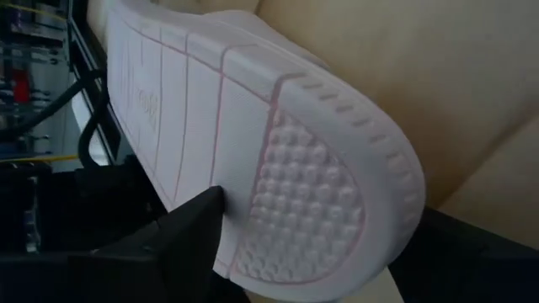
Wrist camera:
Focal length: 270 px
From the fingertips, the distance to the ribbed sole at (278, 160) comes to 3.3 centimetres.
